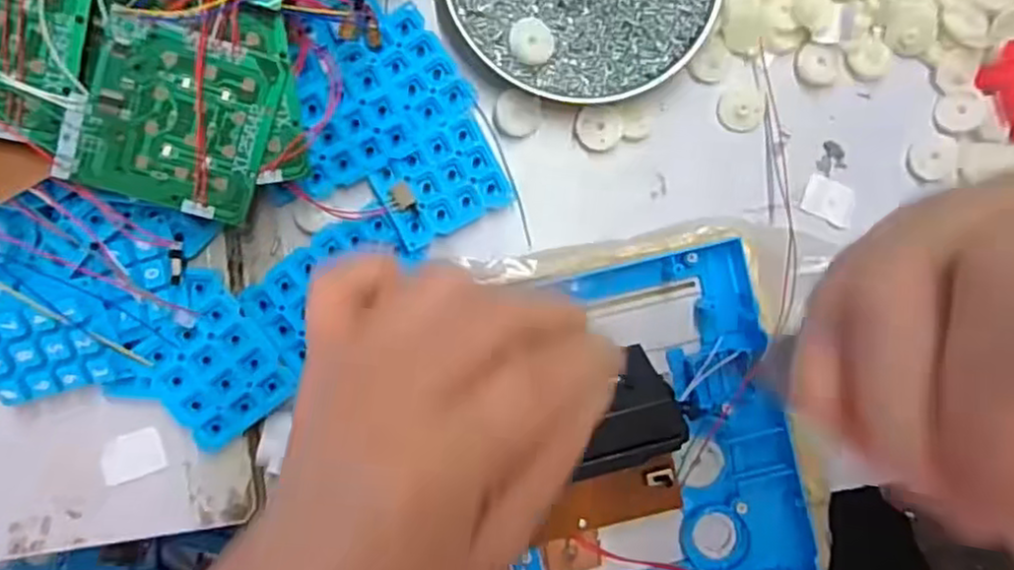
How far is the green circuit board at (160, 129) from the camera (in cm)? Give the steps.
Edges: (278, 16), (219, 224)
Real size ≈ 8.7 cm
Size in the image = sqrt((278 - 219)^2 + (224 - 16)^2) = 216 px
Focal length ≈ 690 px
Depth = focal length * real size / size in the image = 690 * 8.7 / 216 = 27.8 cm
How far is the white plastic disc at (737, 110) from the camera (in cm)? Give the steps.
Edges: (716, 109), (764, 109)
Real size ≈ 2.5 cm
Size in the image = 764 - 716 = 48 px
Depth = focal length * real size / size in the image = 690 * 2.5 / 48 = 35.9 cm
